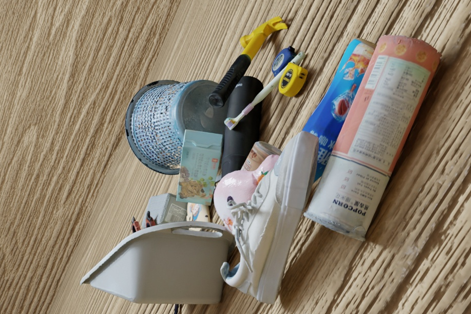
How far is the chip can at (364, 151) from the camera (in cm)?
51.5
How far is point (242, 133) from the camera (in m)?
0.859
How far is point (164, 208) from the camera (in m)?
1.083
